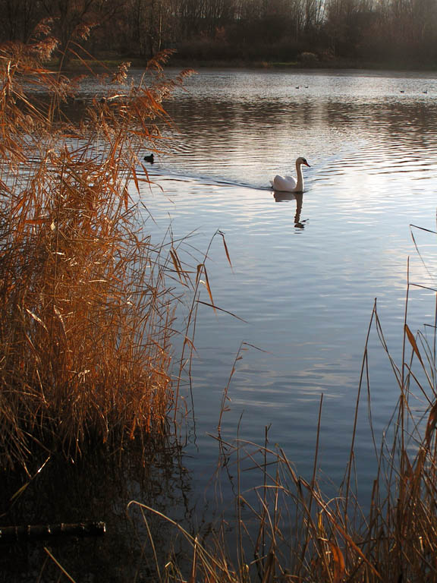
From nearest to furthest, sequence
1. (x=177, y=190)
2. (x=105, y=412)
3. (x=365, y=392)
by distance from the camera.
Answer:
(x=105, y=412), (x=365, y=392), (x=177, y=190)

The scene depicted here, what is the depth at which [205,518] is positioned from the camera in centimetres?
308

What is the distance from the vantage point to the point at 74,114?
1877 centimetres

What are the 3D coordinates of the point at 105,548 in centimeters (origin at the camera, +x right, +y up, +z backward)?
(-48, -108, -284)

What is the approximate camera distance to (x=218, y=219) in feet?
30.6

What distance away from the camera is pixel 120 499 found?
321 cm

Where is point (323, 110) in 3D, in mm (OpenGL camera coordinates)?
(3909, 6731, -25156)

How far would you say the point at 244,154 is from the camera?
15.4m

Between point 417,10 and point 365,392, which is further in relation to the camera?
point 417,10

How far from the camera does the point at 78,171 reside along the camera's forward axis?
12.3 ft

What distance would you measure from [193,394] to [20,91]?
6.79 feet

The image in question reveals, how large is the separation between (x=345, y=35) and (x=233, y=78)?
2467 cm

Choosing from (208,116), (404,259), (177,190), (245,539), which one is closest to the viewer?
(245,539)

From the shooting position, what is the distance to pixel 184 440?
149 inches

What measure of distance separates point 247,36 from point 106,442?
64.3 metres

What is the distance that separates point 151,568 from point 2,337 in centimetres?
128

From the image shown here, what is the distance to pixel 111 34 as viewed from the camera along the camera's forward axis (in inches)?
1358

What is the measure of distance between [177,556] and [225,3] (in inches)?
2896

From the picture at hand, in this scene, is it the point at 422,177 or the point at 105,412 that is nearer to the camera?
the point at 105,412

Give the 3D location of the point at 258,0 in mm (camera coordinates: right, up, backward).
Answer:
(4211, 30764, -71500)

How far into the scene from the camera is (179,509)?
3129 millimetres

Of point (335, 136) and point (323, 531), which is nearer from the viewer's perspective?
point (323, 531)

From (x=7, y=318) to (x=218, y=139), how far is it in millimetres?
14983
